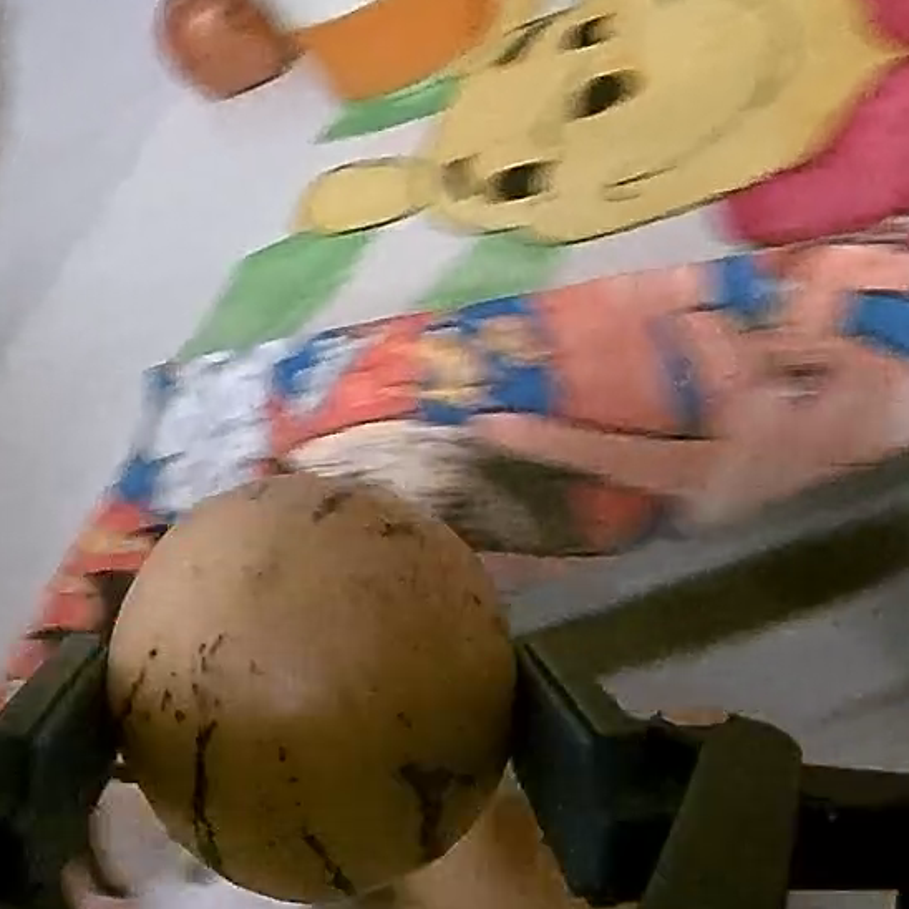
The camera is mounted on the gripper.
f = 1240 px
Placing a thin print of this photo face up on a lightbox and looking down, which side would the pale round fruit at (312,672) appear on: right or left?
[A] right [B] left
B
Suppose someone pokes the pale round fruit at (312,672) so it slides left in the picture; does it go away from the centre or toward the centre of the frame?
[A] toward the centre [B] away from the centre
B
